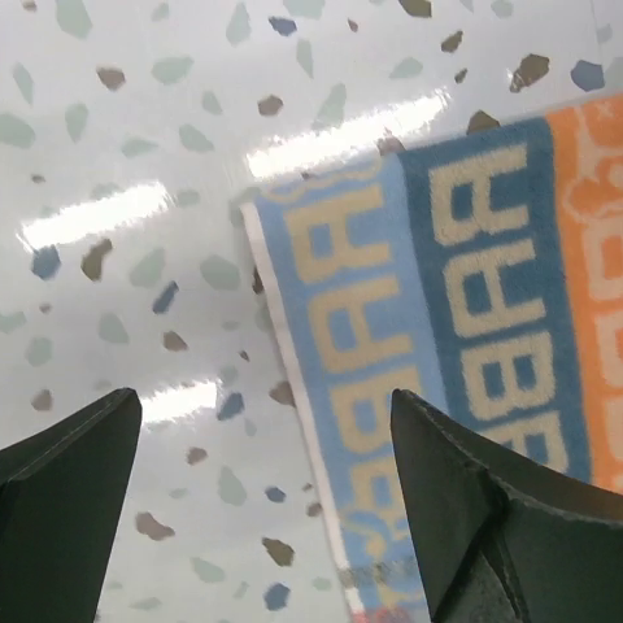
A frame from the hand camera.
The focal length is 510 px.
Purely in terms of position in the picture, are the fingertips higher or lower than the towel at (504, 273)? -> lower
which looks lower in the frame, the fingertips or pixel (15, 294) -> the fingertips
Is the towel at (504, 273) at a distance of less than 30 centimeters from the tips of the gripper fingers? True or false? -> true
